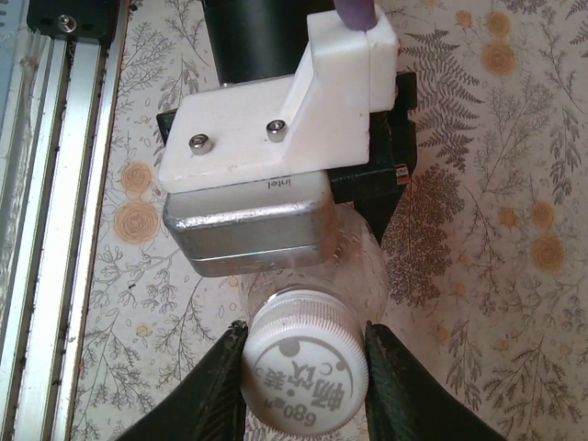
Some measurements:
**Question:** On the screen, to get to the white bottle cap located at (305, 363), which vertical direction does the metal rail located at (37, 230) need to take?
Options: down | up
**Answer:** down

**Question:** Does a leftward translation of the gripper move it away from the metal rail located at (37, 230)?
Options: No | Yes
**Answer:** No

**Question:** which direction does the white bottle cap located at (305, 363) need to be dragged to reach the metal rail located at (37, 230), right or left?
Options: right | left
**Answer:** left

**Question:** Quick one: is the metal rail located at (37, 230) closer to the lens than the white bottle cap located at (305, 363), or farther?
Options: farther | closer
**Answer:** farther

